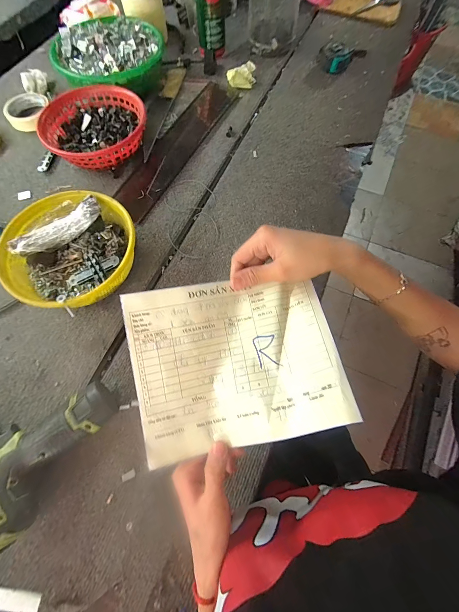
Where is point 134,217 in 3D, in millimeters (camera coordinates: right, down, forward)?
(-170, -158, 488)

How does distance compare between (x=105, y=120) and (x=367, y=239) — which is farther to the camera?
(x=367, y=239)

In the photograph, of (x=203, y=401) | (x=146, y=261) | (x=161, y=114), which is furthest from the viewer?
(x=161, y=114)

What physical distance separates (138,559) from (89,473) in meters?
0.113

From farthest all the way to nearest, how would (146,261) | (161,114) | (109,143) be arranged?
(161,114), (109,143), (146,261)

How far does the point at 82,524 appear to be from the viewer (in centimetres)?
32.5

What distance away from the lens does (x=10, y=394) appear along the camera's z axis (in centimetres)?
37.8

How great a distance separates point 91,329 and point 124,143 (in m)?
0.340

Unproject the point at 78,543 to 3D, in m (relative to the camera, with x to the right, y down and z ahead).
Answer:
(-0.177, 0.277, 0.319)

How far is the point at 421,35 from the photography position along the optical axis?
1611mm

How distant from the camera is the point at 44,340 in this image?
1.338 ft

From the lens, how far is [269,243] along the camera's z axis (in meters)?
0.266

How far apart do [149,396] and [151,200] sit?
0.378 metres

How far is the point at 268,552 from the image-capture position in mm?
230

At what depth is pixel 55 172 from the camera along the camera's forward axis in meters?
0.534

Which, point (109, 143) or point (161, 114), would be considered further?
point (161, 114)

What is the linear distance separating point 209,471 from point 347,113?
2.330 feet

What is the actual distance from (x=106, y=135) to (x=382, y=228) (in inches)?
62.97

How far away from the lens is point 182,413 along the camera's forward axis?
0.263 m

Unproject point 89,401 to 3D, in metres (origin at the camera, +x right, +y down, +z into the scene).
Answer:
(-0.172, 0.117, 0.335)

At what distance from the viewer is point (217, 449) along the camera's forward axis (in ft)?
0.823

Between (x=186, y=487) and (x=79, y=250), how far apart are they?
0.373 meters

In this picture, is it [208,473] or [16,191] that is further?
[16,191]
